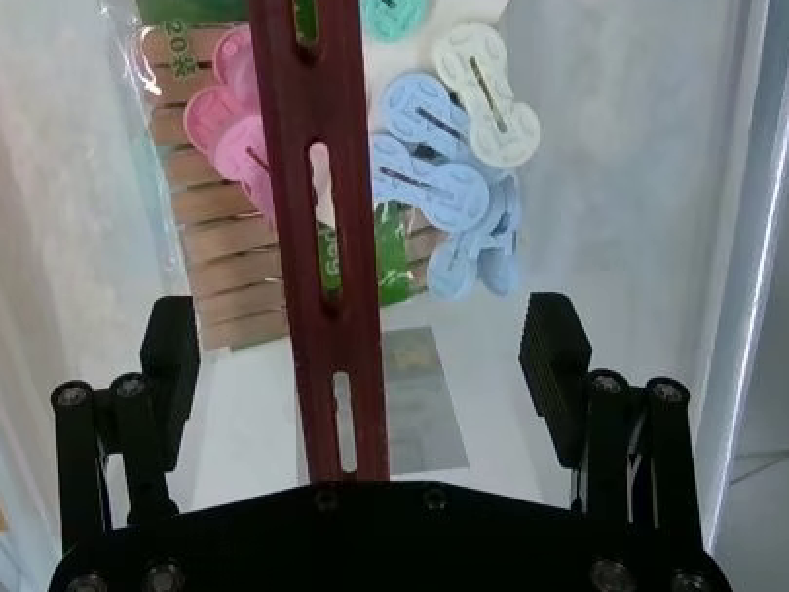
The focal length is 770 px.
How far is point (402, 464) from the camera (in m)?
0.27
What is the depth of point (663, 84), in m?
0.29
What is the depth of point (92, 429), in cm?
14.7
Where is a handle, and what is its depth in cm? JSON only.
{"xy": [297, 94], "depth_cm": 13.1}
